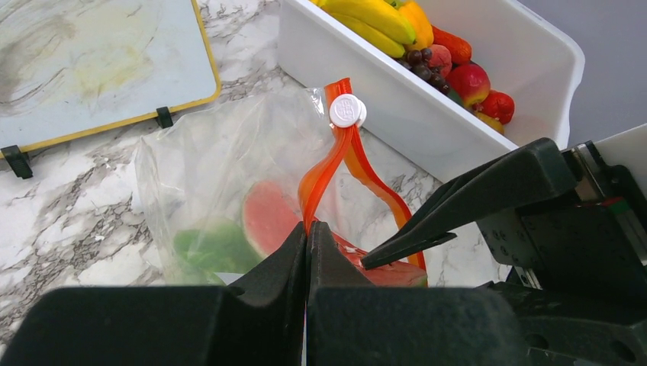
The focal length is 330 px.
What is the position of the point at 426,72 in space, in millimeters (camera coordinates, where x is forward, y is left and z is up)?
(467, -142, 162)

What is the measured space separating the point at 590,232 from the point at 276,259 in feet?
0.395

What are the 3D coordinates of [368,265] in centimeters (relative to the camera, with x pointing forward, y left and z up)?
(19.7, -2.5, -4.7)

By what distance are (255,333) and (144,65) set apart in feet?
1.364

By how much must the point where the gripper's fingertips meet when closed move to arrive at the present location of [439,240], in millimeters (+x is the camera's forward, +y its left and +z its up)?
(24, -66, -9)

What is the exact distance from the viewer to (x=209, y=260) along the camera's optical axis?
0.361 meters

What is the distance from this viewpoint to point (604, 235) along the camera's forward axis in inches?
4.79

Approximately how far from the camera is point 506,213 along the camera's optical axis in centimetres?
17.2

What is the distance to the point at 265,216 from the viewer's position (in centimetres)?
23.2

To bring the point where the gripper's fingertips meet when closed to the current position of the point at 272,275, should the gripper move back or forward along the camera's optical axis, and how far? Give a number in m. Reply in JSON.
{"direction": "back", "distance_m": 0.065}

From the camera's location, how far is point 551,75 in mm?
536

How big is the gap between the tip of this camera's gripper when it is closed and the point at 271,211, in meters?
0.092

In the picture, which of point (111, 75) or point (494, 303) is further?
point (111, 75)

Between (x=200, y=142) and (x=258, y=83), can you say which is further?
(x=258, y=83)

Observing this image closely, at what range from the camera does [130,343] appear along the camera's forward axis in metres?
0.030

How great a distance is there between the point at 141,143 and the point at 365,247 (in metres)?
0.305

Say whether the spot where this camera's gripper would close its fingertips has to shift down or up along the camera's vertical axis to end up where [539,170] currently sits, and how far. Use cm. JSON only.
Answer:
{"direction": "up", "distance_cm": 2.5}

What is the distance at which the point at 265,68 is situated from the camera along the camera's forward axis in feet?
1.674

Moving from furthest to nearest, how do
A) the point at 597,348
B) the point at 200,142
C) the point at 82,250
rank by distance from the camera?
the point at 200,142, the point at 82,250, the point at 597,348

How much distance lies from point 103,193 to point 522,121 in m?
0.604

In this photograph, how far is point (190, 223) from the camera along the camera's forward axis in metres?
0.378

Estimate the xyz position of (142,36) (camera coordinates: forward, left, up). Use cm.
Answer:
(36.7, 20.6, 16.9)

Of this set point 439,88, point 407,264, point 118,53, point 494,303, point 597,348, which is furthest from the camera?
point 439,88

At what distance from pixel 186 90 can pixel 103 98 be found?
0.292 feet

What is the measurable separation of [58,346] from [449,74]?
2.034 ft

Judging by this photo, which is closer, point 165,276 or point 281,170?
point 165,276

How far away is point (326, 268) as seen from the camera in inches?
3.55
